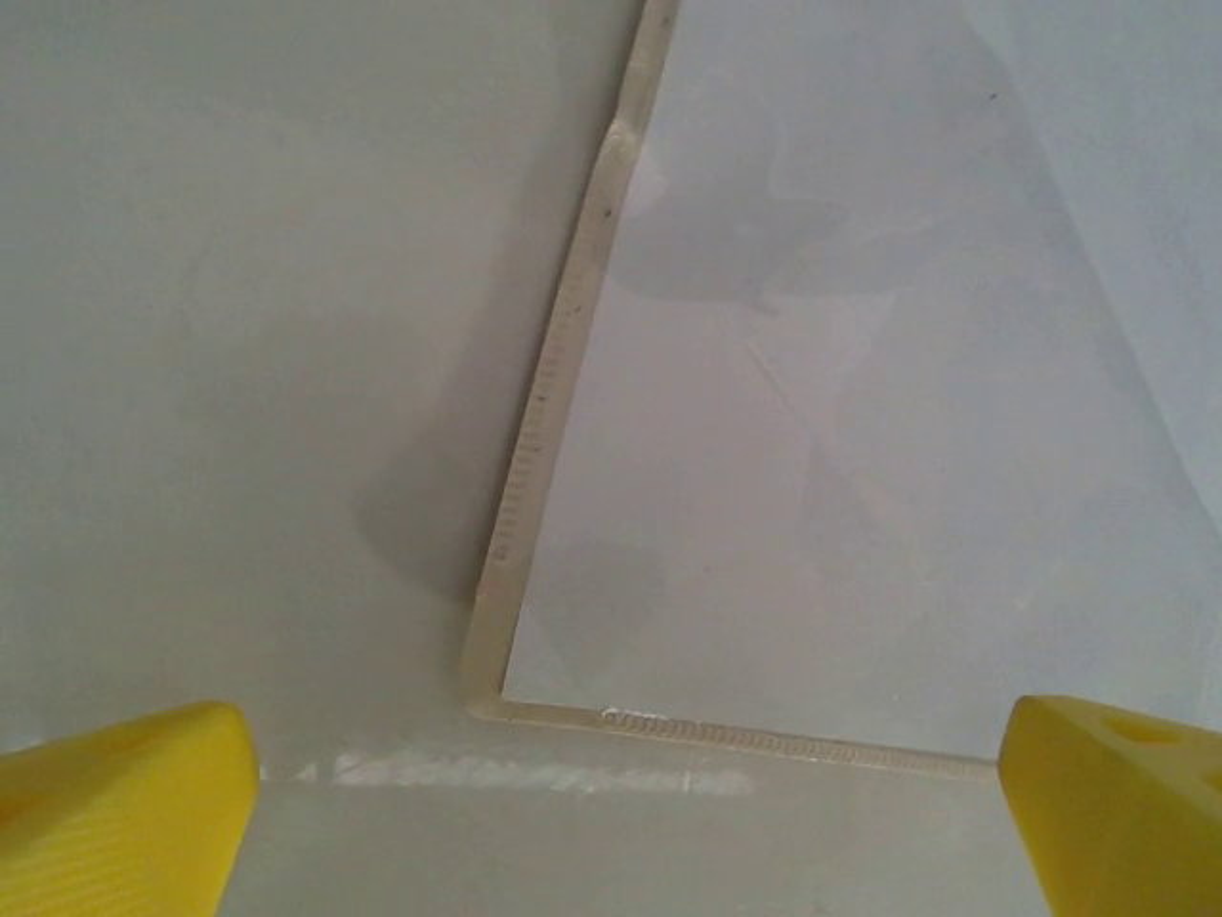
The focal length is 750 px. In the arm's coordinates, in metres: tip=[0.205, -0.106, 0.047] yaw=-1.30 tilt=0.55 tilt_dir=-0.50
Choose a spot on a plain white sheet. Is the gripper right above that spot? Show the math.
Plain white sheet: pixel (888, 482)
Where the gripper would land: (543, 656)
Offset right in the image ≈ 0.071 m
Offset up in the image ≈ 0.026 m
Image right, in the arm's axes = (cos(yaw), sin(yaw)) = (cos(-1.30), sin(-1.30)) = (0.267, -0.964)
Image up, in the arm's axes = (-sin(yaw), cos(yaw)) = (0.964, 0.267)
Move = offset right × image right + offset up × image up = 0.071 × (0.267, -0.964) + 0.026 × (0.964, 0.267) = (0.044, -0.062) m
New position = tip + move = (0.205, -0.106) + (0.044, -0.062) = (0.249, -0.168) m
Distance to move = √(0.044² + (-0.062)²) = 0.076 m
Lined up (within 0.02 m)? 0.076 ≥ 0.02, so no
